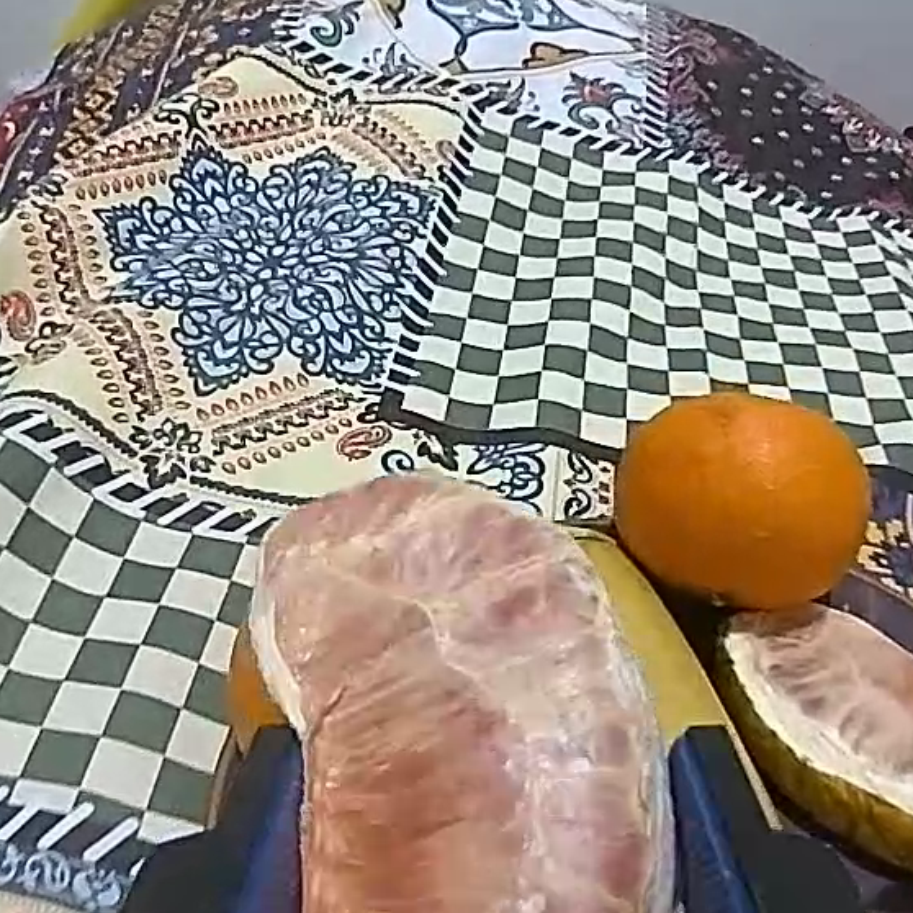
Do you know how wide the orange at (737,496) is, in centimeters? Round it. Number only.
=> 6
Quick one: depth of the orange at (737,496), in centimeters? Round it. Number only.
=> 22
